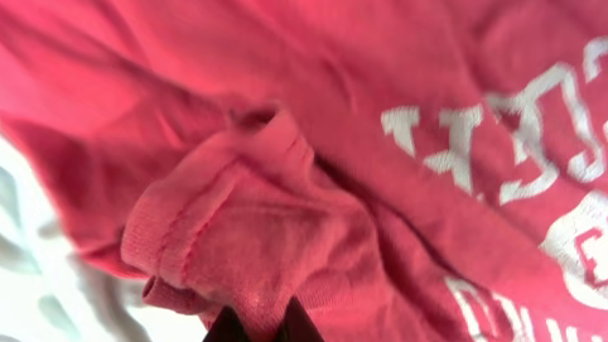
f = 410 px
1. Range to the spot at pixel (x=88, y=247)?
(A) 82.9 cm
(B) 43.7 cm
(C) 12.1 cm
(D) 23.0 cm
(C)
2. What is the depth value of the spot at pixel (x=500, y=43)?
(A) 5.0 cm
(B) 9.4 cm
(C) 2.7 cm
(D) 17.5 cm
(D)
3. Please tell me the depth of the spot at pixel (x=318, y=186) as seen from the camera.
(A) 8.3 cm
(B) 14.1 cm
(B)
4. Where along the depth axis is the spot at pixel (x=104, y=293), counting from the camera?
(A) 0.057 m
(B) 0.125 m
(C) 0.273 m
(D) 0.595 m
(B)
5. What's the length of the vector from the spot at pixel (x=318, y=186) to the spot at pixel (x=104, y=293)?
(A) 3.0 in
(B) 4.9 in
(A)
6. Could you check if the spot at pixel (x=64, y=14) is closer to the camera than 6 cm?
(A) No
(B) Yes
(A)
